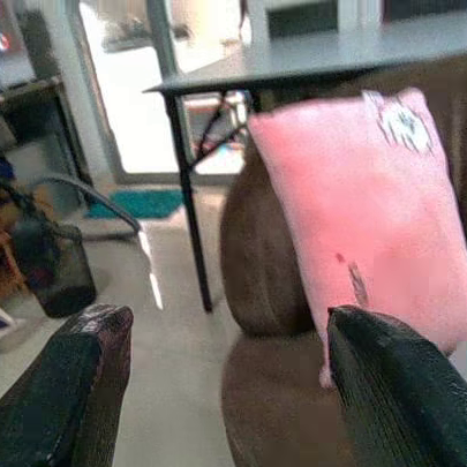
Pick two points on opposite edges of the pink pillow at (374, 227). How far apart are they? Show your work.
True size ≈ 22.5 cm
Edges: (295, 250), (455, 205)
Size in the image = sqrt((455 - 295)^2 + (250 - 205)^2) = 166 px
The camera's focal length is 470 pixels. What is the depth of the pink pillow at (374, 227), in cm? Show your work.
Distance = focal length * true size / size in the image = 470 * 22.5 / 166 = 63.7 cm
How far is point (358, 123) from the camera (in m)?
0.633
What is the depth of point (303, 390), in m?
0.635
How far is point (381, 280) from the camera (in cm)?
59.4
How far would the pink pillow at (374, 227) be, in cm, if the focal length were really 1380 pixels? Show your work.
Distance = focal length * true size / size in the image = 1380 * 22.5 / 166 = 187.0 cm
